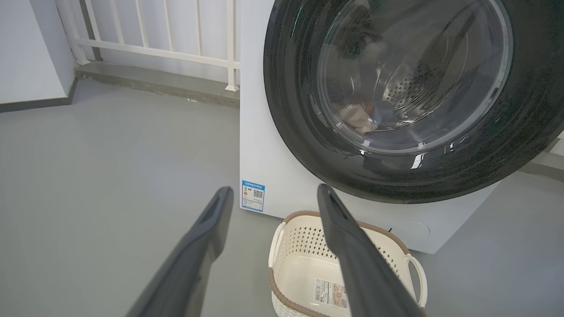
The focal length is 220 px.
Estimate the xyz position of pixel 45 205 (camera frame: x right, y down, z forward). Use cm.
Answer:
(-64.8, 14.4, 55.1)

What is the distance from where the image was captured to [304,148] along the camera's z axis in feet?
1.447

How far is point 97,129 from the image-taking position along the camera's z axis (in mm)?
873

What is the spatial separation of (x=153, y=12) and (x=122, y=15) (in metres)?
0.179

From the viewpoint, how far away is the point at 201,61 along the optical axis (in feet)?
3.622

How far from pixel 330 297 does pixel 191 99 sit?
1152 mm

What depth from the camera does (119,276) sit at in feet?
1.451

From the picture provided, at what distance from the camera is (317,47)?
373 millimetres

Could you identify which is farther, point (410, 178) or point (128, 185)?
point (128, 185)

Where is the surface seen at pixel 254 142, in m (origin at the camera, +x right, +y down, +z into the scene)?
(-0.062, -0.024, 0.485)

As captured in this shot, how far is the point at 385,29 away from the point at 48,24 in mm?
1363

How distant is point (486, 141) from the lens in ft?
1.164

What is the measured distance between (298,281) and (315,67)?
0.460 meters

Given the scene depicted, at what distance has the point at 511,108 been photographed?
32.3cm

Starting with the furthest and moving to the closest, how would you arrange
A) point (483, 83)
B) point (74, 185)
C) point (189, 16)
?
point (189, 16), point (74, 185), point (483, 83)

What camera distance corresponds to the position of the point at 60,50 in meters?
0.975

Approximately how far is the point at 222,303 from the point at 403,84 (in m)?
0.566

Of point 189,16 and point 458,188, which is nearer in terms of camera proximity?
point 458,188

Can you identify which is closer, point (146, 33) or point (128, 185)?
point (128, 185)

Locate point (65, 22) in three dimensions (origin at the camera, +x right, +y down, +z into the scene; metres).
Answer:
(-1.124, -0.682, 1.038)

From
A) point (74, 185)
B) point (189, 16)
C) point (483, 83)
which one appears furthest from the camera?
point (189, 16)

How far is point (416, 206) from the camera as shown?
49.3 centimetres

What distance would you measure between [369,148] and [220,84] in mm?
1010
